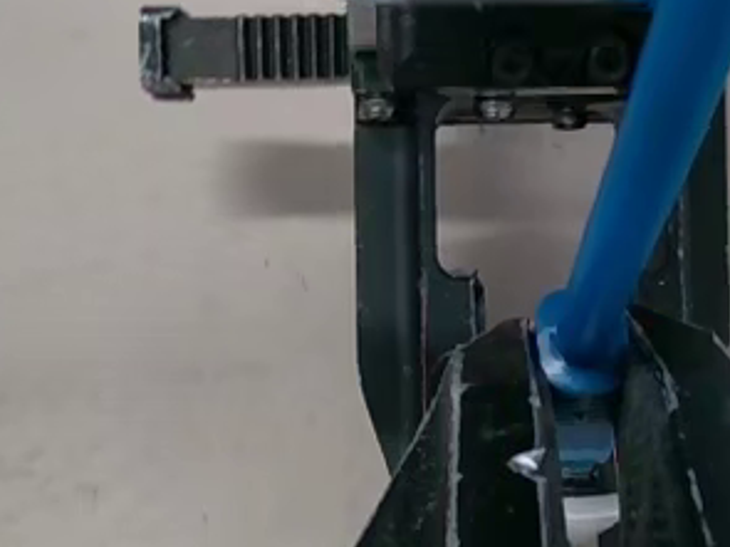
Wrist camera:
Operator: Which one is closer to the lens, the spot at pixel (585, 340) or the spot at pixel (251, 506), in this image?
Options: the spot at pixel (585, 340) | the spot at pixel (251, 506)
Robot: the spot at pixel (585, 340)
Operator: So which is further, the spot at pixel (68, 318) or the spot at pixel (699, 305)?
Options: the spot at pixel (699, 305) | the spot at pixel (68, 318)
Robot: the spot at pixel (68, 318)
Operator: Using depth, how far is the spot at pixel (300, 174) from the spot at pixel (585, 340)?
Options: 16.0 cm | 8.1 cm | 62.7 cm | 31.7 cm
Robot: 8.1 cm
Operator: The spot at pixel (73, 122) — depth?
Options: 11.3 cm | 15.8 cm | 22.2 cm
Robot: 15.8 cm
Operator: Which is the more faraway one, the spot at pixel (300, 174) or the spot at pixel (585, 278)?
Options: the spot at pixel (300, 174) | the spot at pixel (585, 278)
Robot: the spot at pixel (300, 174)
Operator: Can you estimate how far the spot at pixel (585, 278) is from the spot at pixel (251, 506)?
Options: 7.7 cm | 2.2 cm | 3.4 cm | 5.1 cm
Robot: 7.7 cm
